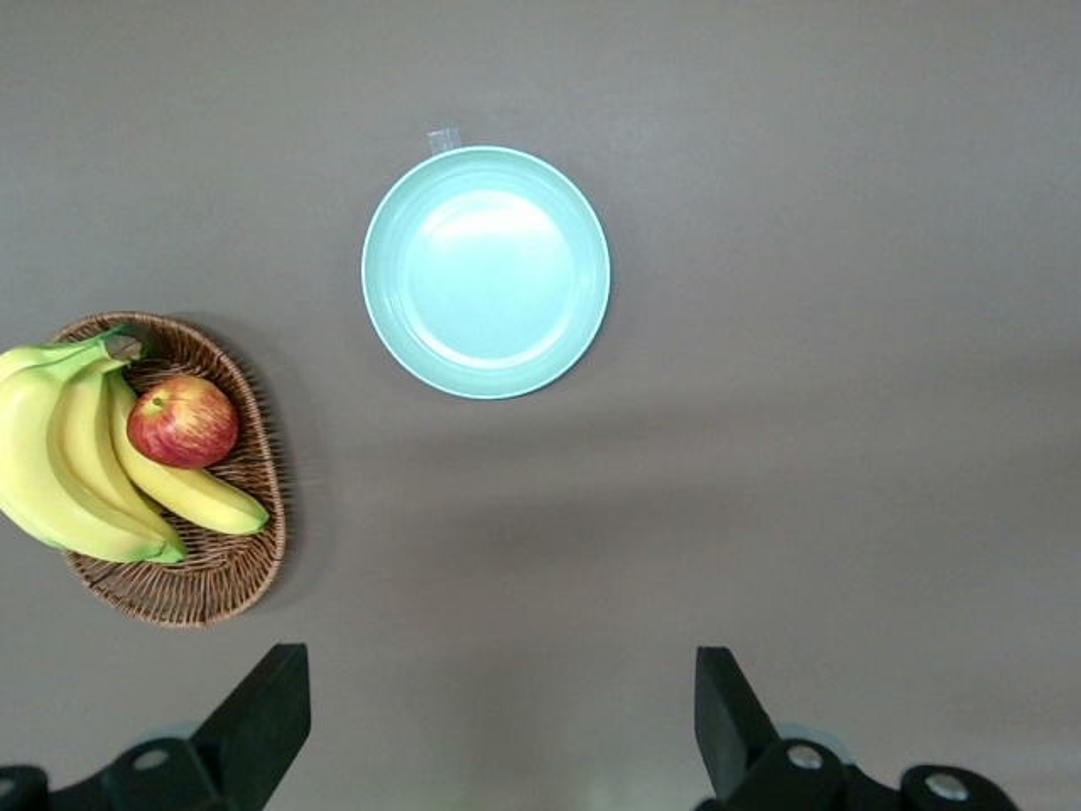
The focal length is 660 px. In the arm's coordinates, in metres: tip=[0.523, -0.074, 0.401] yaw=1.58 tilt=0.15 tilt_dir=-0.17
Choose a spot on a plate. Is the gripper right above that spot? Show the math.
Plate: at (485, 274)
Spot straight below the gripper: (545, 380)
Gap right in the picture ≈ -0.048 m
Gap up in the picture ≈ 0.085 m
Picture right, in the arm's axes = (cos(yaw), sin(yaw)) = (cos(1.58), sin(1.58)) = (-0.009, 1.000)
Picture up, in the arm's axes = (-sin(yaw), cos(yaw)) = (-1.000, -0.009)
Move = gap right * picture right + gap up * picture up = -0.048 * (-0.009, 1.000) + 0.085 * (-1.000, -0.009) = (-0.085, -0.049) m
Goal = tip + move = (0.523, -0.074) + (-0.085, -0.049) = (0.438, -0.123) m
Length of the move = sqrt((-0.085)^2 + (-0.049)^2) = 0.098 m
Lined up (within 0.02 m)? 0.098 >= 0.02, so no
